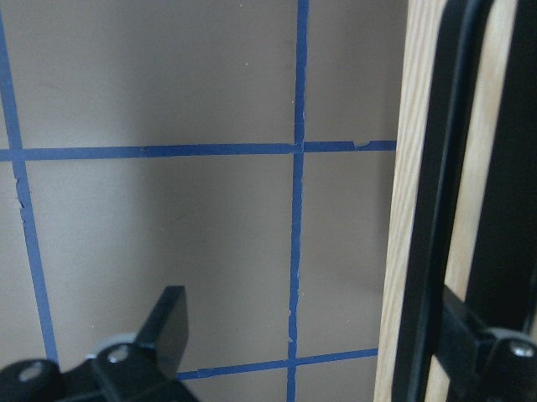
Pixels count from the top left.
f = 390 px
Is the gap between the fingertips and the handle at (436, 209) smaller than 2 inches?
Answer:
no
